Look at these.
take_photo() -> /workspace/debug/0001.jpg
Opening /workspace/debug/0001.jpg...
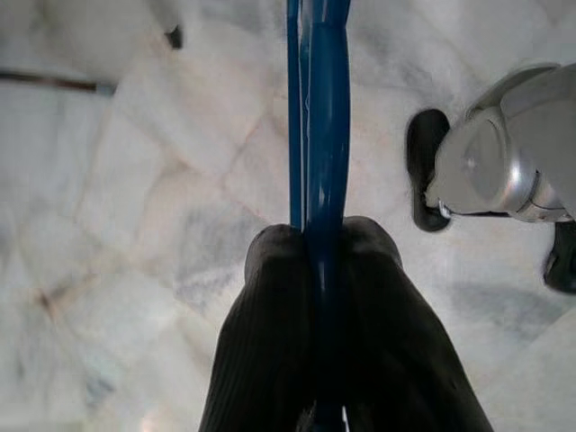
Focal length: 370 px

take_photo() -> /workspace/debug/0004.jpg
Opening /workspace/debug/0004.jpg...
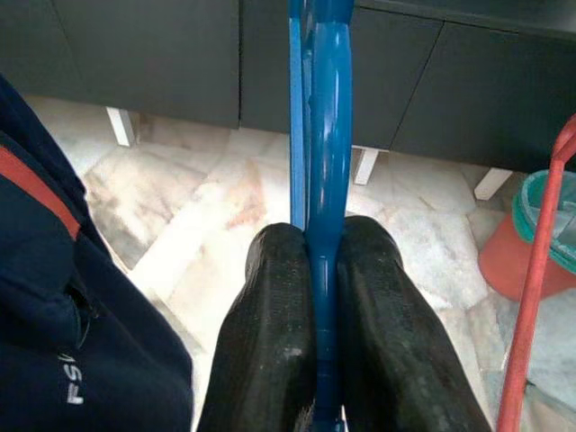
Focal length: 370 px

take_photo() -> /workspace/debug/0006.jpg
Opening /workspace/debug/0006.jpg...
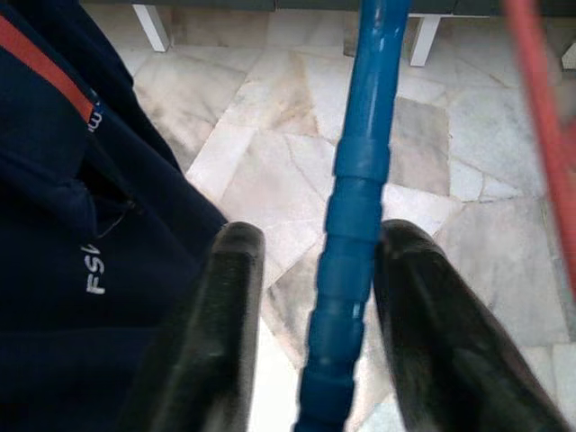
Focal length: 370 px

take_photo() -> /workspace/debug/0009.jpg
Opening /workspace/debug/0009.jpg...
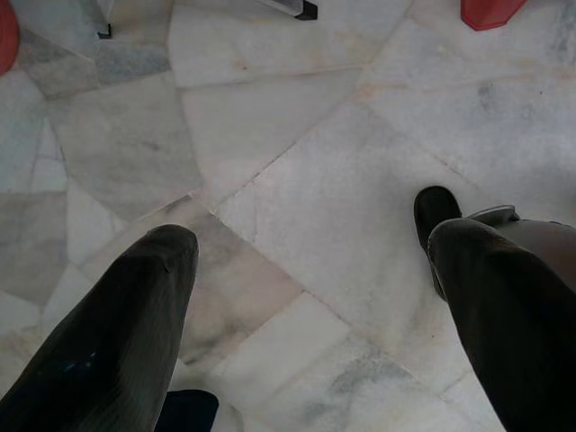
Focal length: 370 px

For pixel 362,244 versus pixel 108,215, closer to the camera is pixel 362,244.
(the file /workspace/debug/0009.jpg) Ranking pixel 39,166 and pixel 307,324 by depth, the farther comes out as pixel 39,166.
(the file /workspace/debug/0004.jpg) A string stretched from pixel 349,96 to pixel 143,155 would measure 1.14 meters.
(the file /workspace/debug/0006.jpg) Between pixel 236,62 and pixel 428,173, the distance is 0.60 meters.
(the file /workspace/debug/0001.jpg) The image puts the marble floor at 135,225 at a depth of 0.73 meters.
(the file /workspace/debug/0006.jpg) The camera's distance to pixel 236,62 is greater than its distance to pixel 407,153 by 0.14 meters.
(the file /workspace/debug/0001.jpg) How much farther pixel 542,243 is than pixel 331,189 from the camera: 0.50 meters.
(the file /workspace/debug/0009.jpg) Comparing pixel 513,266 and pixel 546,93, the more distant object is pixel 546,93.
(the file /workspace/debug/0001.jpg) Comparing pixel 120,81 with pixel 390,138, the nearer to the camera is pixel 390,138.
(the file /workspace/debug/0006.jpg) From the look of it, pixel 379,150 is 0.08 meters from the camera.
